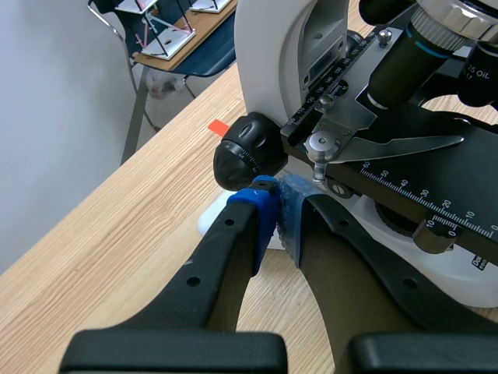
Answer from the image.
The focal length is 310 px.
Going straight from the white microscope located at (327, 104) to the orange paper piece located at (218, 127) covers twenty-nine centimetres.
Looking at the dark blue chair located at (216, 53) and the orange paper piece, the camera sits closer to the orange paper piece.
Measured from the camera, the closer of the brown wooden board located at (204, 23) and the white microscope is the white microscope.
